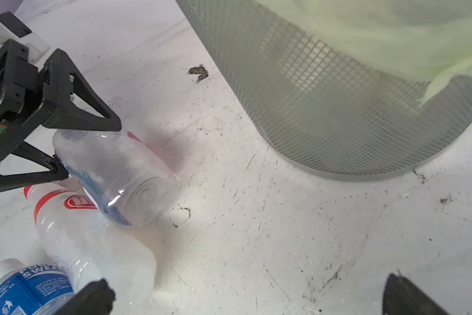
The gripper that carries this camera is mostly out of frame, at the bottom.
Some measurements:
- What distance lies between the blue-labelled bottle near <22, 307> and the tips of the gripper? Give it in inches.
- The gap between the jaw tips and the blue-labelled bottle near <22, 307> is about 8.5 in.
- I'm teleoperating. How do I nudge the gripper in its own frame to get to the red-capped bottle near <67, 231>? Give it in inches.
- Using the gripper's own axes, the move from the fingertips to the red-capped bottle near <67, 231> is 5.9 in left, 3.6 in down and 4.7 in forward.
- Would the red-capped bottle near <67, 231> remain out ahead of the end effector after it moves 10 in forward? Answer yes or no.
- No
